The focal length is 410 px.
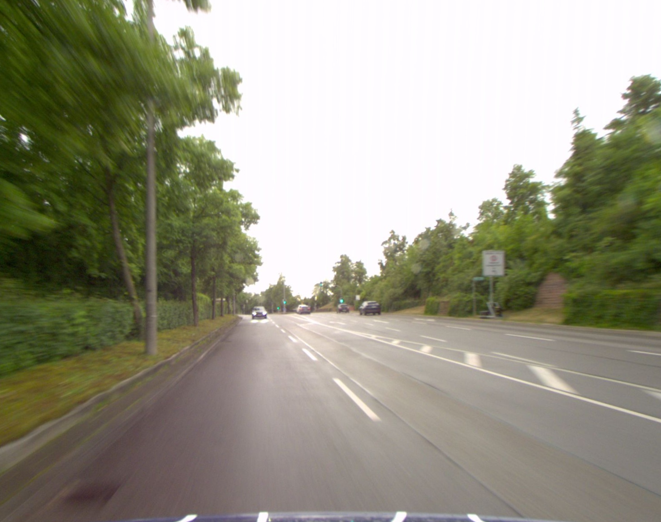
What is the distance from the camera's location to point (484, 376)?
9173mm

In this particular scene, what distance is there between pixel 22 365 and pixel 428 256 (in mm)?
42505

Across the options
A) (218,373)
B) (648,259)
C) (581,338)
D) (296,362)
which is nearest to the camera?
(218,373)

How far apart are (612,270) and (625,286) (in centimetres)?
82

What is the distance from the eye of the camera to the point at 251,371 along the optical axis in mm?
9936

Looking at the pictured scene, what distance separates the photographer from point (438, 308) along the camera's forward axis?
3650 cm

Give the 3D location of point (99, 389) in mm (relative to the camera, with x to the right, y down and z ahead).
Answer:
(-3792, 2072, 5946)

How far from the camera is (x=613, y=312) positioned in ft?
59.9

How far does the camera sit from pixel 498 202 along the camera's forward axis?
6722 centimetres

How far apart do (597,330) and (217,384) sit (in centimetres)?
1634

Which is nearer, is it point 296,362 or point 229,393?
point 229,393

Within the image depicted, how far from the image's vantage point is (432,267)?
4412 centimetres

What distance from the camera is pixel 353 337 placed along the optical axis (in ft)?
63.0

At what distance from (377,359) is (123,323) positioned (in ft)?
23.8

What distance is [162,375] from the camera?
27.2 ft

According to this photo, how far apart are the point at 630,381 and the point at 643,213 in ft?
43.7

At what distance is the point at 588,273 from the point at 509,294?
759 cm

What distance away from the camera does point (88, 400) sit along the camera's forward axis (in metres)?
5.28

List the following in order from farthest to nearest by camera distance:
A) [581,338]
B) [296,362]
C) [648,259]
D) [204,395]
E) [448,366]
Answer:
[648,259], [581,338], [296,362], [448,366], [204,395]

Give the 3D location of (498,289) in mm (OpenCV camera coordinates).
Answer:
(11122, 2132, 30294)

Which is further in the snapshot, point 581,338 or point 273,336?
point 273,336

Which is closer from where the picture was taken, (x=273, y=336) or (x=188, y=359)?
(x=188, y=359)

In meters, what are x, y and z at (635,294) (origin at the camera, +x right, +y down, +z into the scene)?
(11.22, 1.43, 17.54)
